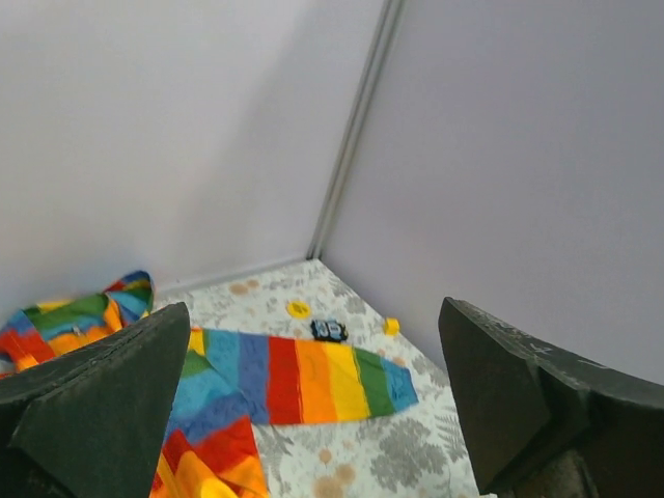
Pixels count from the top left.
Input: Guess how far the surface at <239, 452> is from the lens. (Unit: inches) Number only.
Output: 24.2
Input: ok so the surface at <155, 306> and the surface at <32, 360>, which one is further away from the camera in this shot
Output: surface at <155, 306>
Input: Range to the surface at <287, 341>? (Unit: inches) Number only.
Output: 33.0
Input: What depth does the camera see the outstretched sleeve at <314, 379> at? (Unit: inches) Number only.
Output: 30.9
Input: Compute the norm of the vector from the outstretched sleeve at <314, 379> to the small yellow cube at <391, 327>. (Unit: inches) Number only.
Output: 9.3
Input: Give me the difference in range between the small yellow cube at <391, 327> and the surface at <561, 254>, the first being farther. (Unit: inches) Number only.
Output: 9.1
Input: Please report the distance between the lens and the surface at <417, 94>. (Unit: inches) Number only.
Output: 33.9
